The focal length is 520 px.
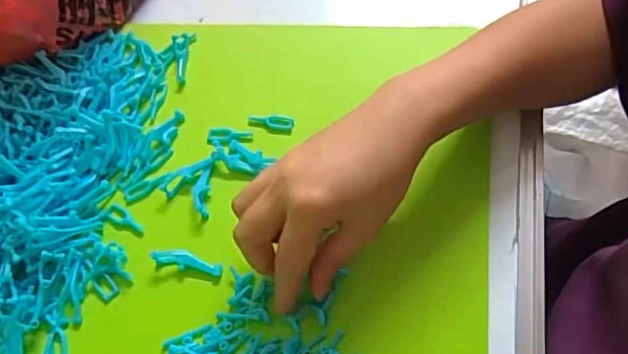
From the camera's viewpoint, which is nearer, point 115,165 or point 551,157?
point 115,165

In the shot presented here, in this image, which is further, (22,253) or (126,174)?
(126,174)

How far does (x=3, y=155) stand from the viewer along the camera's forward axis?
0.436m

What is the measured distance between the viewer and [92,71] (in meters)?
0.479

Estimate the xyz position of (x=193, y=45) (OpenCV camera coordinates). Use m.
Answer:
(-0.107, -0.120, 0.490)

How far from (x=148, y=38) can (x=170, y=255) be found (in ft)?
0.732

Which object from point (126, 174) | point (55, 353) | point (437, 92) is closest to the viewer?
point (437, 92)

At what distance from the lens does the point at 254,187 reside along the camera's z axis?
336mm

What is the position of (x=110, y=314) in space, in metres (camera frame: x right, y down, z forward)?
(-0.138, 0.095, 0.382)

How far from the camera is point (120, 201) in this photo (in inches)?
16.70

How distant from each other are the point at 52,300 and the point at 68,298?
0.41 inches

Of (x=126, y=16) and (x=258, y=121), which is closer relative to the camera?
(x=258, y=121)

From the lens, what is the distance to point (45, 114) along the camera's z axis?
454 millimetres

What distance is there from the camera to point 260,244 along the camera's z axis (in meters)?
0.322

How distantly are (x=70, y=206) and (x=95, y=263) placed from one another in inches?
1.91

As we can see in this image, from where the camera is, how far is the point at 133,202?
0.421 m

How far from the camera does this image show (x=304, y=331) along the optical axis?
348 millimetres

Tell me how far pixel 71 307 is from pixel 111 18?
0.857 feet

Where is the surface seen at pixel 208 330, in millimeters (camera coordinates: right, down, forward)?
(-68, 102, 360)

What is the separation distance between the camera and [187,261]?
0.383 m

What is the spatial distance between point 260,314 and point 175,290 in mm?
68

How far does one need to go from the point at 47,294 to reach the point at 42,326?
0.071ft

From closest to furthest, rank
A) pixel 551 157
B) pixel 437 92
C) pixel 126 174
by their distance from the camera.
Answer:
pixel 437 92 < pixel 126 174 < pixel 551 157
